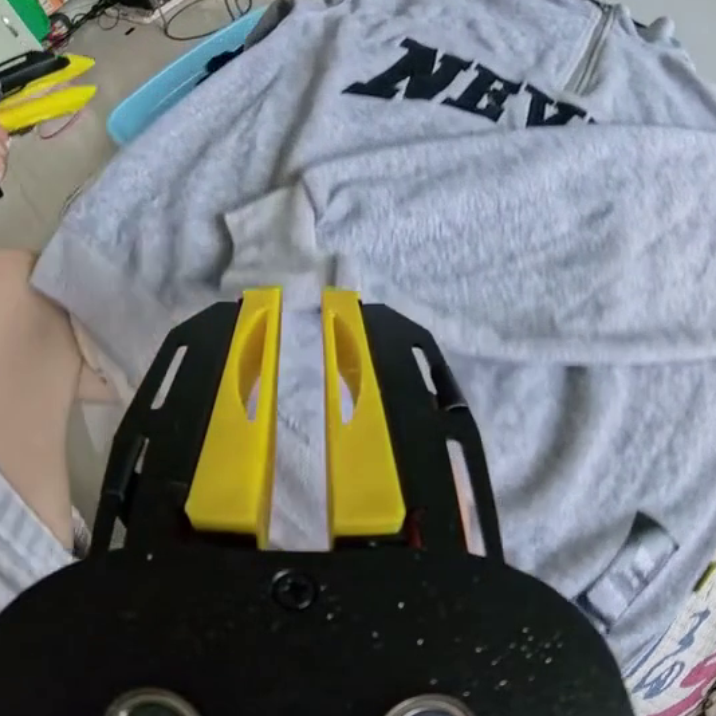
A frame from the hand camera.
Question: Along the viewing direction, how far away is the spot at pixel (600, 284), in inches? Format: JSON
Answer: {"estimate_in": 10.5}

Question: Any idea how far the spot at pixel (516, 27) is from the spot at pixel (390, 148), in inches? Format: JSON
Answer: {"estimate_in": 12.2}

Question: Find the depth of the spot at pixel (149, 215). Measure in inches. Format: JSON
Answer: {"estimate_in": 11.6}

Question: The spot at pixel (390, 148) is how far from the camera, in inches? Format: JSON
Answer: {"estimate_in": 11.5}

Question: At what distance from the camera does the spot at pixel (516, 27) appear, in inches? Format: JSON
Answer: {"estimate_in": 13.9}

Question: How far from the camera would you say the spot at pixel (99, 39) is, in inches? Format: JSON
Answer: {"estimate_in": 49.2}

